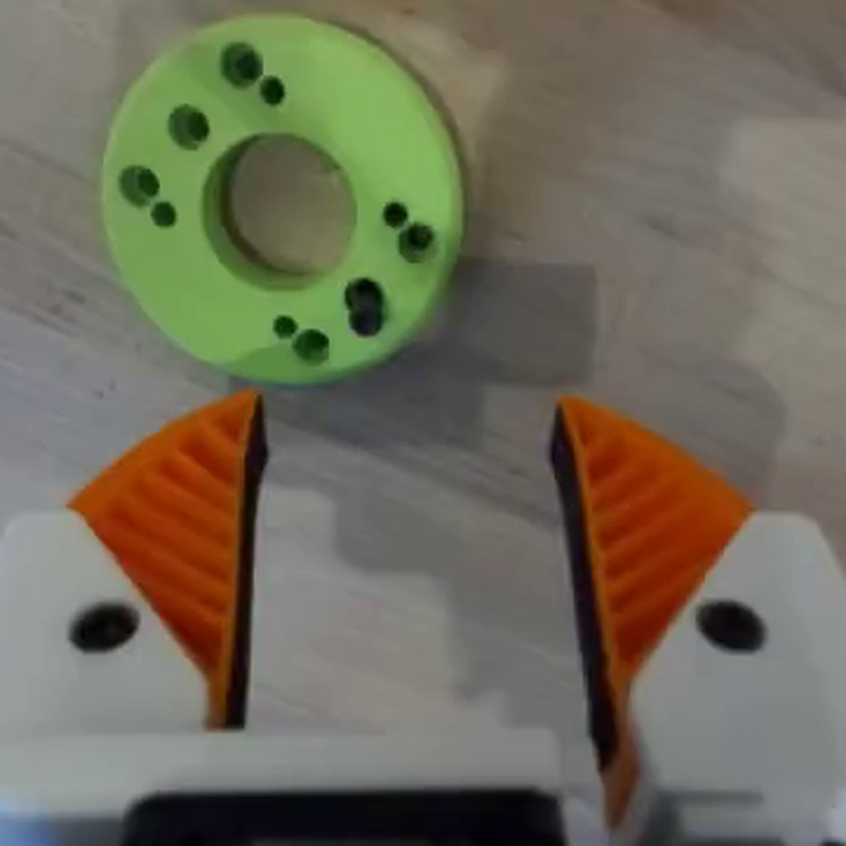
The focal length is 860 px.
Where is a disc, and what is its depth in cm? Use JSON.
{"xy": [398, 142], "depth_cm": 20.8}
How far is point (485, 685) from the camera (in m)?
0.285
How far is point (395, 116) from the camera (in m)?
0.206
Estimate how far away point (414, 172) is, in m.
0.210
